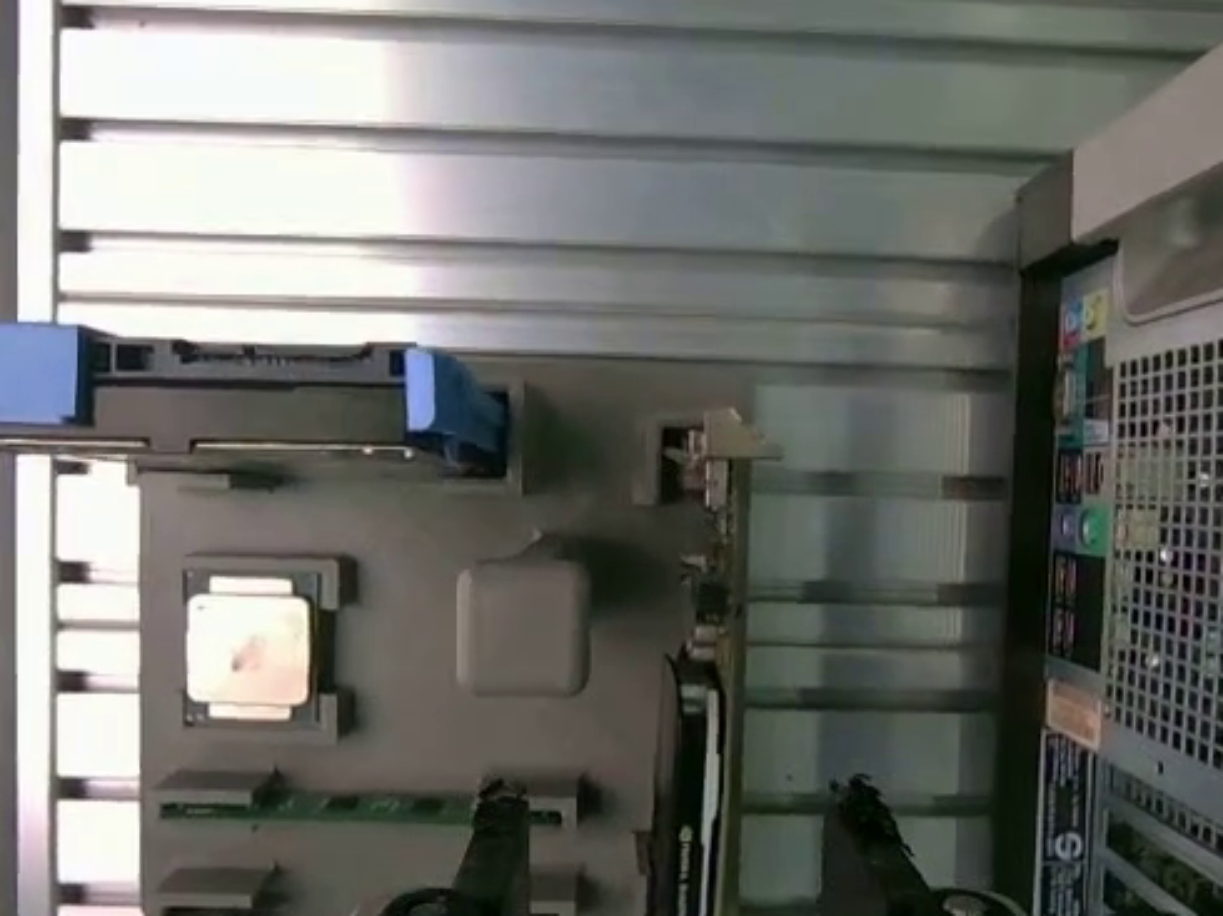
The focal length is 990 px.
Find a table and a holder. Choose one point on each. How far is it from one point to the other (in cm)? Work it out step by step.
Table: at (537, 163), depth ≈ 35.3 cm
Holder: at (18, 375), depth ≈ 19.5 cm
Gap across the image ≈ 13.4 cm
Depth gap = 35.3 - 19.5 = 15.8 cm
Total distance = √(gap across the image² + depth gap²) = √(13.4² + 15.8²) = 20.7 cm
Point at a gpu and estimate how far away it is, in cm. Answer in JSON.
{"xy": [690, 792], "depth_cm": 28.1}
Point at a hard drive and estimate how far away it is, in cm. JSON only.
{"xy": [178, 398], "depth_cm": 20.1}
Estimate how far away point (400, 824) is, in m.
0.329
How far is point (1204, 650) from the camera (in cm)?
25.6
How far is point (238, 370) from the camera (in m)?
0.202
